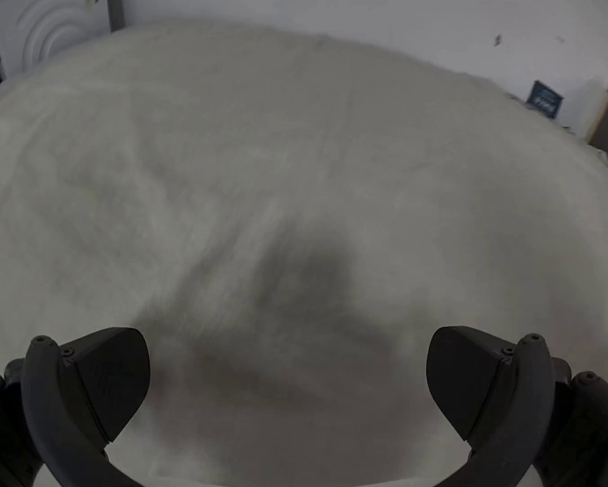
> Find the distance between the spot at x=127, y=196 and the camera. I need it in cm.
Around 13.6 cm
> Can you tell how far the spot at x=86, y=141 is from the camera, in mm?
Around 159 mm
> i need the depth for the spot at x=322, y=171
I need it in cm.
Around 17.3 cm
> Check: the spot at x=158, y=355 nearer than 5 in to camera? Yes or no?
Yes
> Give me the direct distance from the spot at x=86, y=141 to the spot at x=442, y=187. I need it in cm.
Around 31.3 cm
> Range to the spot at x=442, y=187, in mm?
Around 185 mm
